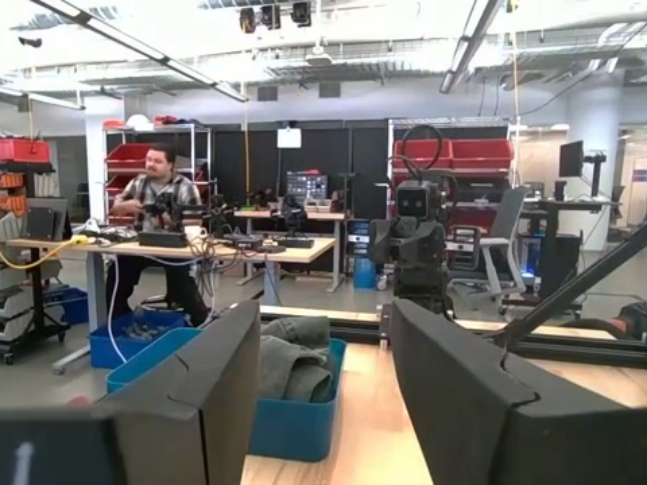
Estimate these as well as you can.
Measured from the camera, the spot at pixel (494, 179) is 399 cm away.
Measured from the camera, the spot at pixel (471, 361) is 7 cm away.
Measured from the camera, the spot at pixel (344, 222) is 406 cm away.
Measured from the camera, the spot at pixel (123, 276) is 278 cm away.
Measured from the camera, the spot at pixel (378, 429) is 50 cm away.
